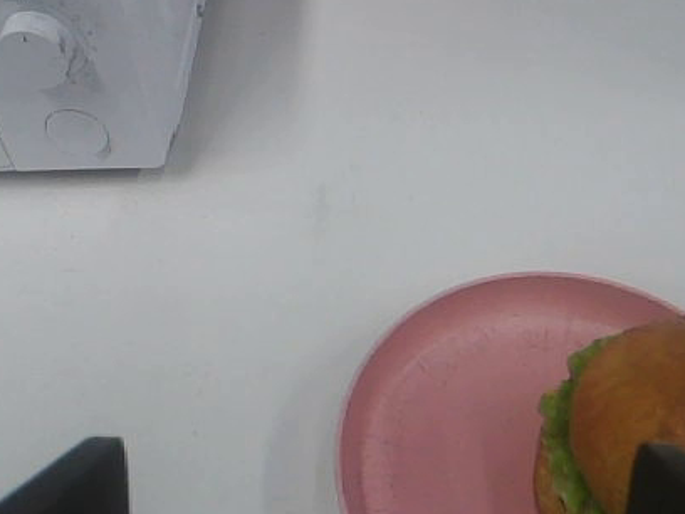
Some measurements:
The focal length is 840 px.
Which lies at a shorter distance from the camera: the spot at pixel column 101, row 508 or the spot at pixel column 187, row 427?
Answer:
The spot at pixel column 101, row 508
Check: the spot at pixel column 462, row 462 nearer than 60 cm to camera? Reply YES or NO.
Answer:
YES
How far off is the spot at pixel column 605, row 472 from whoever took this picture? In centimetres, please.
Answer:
28.9 cm
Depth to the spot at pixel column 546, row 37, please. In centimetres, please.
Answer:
60.7 cm
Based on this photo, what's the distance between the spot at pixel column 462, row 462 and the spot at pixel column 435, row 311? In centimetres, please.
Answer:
7.8 cm
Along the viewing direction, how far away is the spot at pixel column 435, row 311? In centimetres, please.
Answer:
42.3 cm
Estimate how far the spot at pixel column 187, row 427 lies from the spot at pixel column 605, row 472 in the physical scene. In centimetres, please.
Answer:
22.1 cm
